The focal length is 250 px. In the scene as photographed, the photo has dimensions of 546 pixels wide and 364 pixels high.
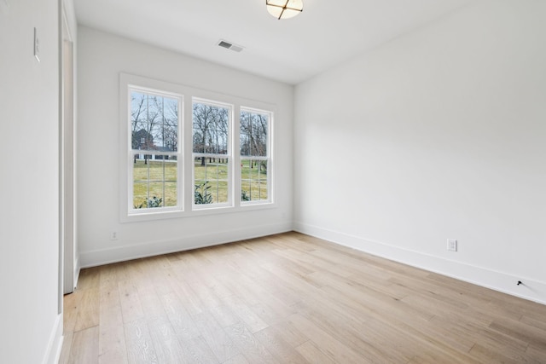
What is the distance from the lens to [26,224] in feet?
3.59

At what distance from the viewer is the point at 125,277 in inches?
109

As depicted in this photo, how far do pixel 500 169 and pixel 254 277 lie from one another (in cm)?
277

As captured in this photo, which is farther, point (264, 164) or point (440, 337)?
point (264, 164)

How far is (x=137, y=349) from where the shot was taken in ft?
5.41

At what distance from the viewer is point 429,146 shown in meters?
3.04

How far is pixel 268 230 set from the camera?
468cm

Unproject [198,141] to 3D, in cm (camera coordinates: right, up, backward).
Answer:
(-119, 64, -398)

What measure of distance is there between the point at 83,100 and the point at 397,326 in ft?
13.1

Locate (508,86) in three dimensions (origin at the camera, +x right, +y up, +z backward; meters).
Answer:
(2.31, 0.94, -2.46)

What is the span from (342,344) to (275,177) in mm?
3365

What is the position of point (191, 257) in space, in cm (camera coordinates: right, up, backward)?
(-111, -103, -340)

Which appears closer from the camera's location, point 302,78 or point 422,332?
point 422,332

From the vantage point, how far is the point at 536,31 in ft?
7.57

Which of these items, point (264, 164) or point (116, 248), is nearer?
point (116, 248)

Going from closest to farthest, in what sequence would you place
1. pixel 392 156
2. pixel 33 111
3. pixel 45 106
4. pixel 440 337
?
1. pixel 33 111
2. pixel 45 106
3. pixel 440 337
4. pixel 392 156

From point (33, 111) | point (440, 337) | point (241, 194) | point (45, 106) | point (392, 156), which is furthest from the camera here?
point (241, 194)

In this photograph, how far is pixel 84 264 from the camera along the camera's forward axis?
3.01 meters

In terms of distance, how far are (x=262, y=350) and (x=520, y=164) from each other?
2855 millimetres

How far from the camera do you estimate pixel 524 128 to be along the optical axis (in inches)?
93.7

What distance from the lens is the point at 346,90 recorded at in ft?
13.2

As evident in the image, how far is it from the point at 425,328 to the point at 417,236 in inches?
58.1

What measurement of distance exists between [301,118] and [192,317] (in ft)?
12.8
